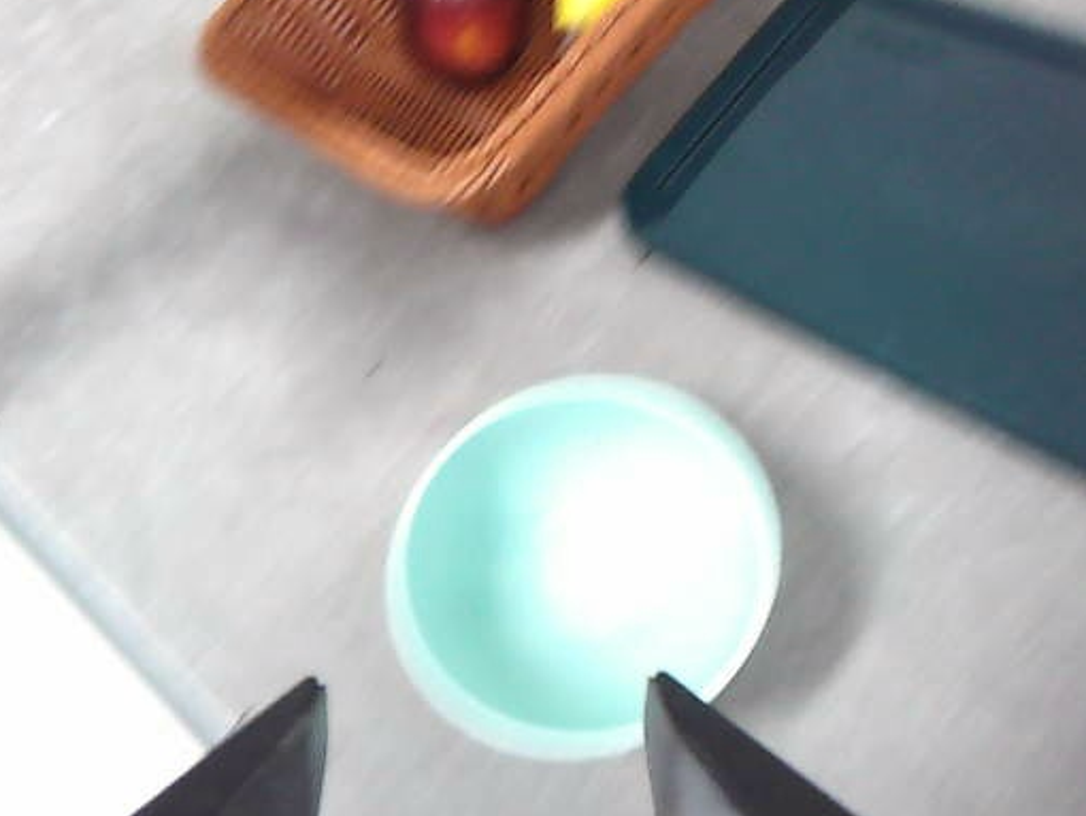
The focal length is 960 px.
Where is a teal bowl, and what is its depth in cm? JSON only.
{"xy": [584, 548], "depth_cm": 35.4}
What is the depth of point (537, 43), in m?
0.449
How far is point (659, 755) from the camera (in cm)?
11.1
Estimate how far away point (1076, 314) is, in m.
0.328
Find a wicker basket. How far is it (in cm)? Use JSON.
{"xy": [305, 43], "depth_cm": 47.4}
